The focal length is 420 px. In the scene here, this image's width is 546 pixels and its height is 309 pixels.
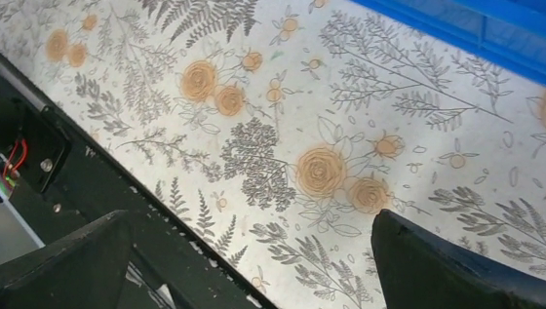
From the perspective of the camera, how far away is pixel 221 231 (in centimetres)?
36.1

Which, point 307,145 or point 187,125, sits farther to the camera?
point 187,125

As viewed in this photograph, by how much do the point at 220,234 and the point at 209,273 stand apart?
0.04m

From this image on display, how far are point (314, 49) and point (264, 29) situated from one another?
5.2 centimetres

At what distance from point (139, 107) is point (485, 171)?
1.018 feet

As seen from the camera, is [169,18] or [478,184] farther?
[169,18]

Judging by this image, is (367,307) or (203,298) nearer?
(367,307)

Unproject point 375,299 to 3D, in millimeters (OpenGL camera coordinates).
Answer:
(73, -104, -302)

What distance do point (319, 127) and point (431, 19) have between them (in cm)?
10.9

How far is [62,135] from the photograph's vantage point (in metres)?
0.45

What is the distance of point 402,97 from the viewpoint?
314mm

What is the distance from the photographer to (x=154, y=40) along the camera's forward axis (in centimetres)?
42.2

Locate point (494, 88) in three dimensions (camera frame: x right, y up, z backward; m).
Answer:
(0.148, 0.044, -0.290)

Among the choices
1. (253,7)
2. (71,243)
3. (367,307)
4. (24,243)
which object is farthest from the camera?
(24,243)

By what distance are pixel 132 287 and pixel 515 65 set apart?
0.36 m

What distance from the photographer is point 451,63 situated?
30.3 cm

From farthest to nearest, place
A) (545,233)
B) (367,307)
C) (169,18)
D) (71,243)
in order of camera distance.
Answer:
(169,18)
(367,307)
(545,233)
(71,243)

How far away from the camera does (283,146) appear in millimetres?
348

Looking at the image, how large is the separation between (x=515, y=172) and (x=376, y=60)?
0.403 ft

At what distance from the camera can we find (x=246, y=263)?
1.142ft

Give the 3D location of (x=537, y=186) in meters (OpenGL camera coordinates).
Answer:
(0.167, -0.021, -0.272)

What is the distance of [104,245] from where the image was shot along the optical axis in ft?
0.40

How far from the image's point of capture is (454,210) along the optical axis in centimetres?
29.0
